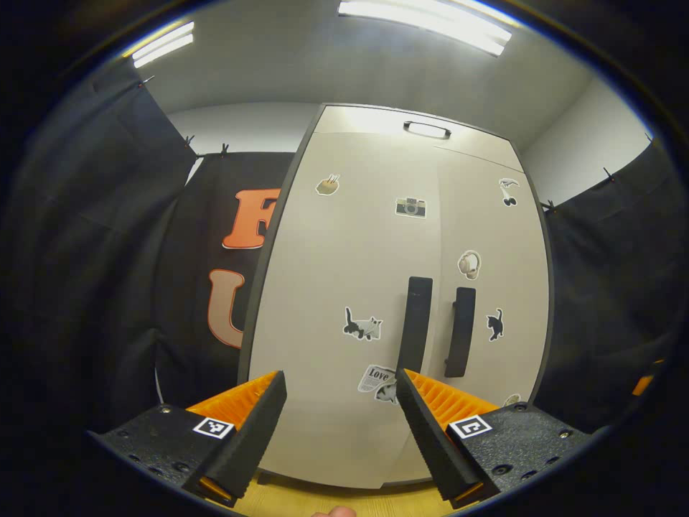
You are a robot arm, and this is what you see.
1. At what distance from the camera does pixel (380, 421) appear in cm?
Around 25.6 cm
2. Of the two, pixel (454, 136) and the tall cabinet at (345, 287), which one is farther back?
Pixel (454, 136)
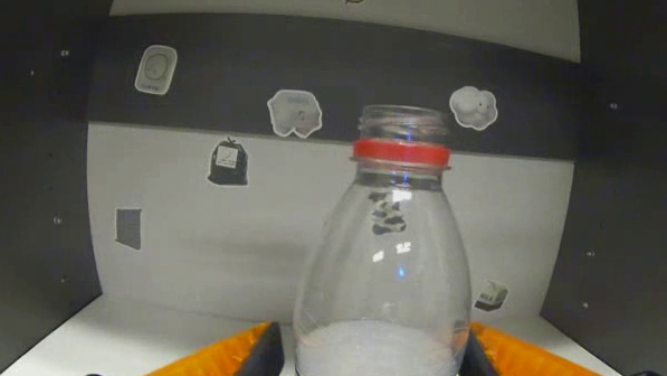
3. At what distance from the camera does the white shelf at (106, 350) appear in cm?
Around 23.7 cm
4. Of the two, pixel (305, 28) and the bottle at (380, 306), which one is farther back?
Pixel (305, 28)
